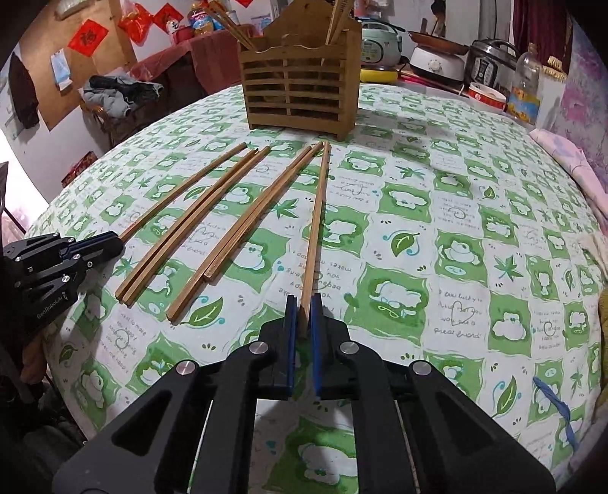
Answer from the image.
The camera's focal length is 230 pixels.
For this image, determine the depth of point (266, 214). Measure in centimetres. The depth is 17.8 cm.
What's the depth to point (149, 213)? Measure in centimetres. 18.6 cm or so.
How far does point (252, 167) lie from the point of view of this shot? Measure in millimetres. Roughly 227 mm from the viewpoint.
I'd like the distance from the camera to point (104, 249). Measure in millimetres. Looks like 143 mm.
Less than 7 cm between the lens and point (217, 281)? No
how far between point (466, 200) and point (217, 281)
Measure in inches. Estimated: 8.6 in.
